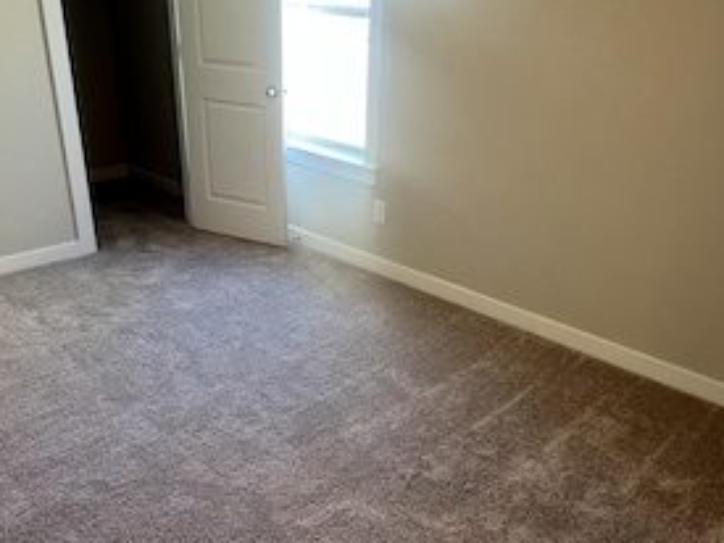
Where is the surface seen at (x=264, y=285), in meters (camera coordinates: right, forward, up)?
(-0.49, 3.55, -0.10)

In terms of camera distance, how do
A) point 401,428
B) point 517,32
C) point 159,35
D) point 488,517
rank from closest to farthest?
point 488,517, point 401,428, point 517,32, point 159,35

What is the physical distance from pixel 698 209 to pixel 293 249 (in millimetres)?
2200

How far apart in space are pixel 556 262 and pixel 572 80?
0.74m

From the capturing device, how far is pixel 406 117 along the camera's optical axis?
3443mm

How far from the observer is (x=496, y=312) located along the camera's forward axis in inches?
131

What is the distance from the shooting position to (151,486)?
6.85ft

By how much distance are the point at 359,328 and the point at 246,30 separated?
1.72 metres

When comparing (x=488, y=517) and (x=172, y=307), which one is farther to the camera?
(x=172, y=307)

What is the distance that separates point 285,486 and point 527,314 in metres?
1.56

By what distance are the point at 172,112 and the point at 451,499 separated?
3.51 m

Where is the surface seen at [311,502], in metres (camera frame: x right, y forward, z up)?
(-0.15, 2.03, -0.71)

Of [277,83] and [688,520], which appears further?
[277,83]

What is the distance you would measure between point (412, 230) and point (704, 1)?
1.61m

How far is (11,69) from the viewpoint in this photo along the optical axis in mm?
3416

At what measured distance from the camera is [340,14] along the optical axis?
12.2 feet

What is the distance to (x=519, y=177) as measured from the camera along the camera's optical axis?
309 centimetres

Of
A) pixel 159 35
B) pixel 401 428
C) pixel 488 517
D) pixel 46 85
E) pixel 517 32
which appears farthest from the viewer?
pixel 159 35

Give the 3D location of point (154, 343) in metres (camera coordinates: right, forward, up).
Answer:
(-0.87, 2.93, -0.33)

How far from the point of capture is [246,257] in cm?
392

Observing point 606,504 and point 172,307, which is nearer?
point 606,504

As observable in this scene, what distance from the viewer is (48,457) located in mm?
2211

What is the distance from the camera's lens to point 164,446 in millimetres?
2273
